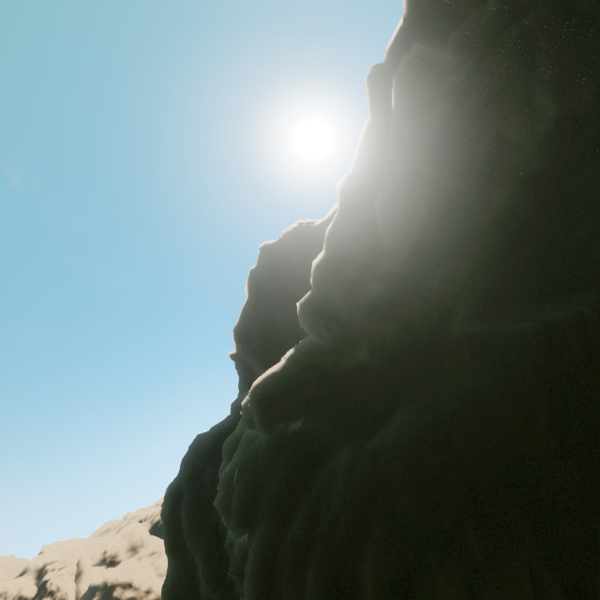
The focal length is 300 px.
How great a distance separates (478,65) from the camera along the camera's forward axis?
4.73m

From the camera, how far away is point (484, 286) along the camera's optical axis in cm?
581

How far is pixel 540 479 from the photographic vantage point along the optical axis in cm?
496

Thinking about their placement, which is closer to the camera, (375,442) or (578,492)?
(578,492)

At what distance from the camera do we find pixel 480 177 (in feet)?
16.2

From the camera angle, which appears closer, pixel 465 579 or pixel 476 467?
pixel 465 579

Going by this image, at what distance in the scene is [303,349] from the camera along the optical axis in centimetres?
1066

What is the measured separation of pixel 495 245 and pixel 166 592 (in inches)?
1369

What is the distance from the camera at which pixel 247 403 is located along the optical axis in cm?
1214

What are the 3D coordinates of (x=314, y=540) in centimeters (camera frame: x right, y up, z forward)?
(36, -591, 737)

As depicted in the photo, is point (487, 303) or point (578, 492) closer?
point (578, 492)

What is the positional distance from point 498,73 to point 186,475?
27871 millimetres

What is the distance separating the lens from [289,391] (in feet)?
33.1

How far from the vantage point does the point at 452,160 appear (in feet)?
16.5

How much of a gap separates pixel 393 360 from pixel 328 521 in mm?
4701

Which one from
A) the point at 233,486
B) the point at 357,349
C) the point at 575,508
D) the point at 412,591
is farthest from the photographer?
the point at 233,486

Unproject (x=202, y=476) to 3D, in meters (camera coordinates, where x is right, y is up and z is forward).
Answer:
(-7.14, -13.00, 22.06)

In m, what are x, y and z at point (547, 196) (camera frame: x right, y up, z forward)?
(3.94, 1.65, 4.79)

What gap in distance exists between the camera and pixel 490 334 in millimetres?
6410

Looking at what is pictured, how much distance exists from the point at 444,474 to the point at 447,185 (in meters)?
5.83

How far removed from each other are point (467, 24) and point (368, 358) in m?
8.36

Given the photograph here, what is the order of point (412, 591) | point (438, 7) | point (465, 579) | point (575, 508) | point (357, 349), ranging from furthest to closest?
1. point (357, 349)
2. point (438, 7)
3. point (412, 591)
4. point (465, 579)
5. point (575, 508)

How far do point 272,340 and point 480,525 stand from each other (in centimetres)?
3547
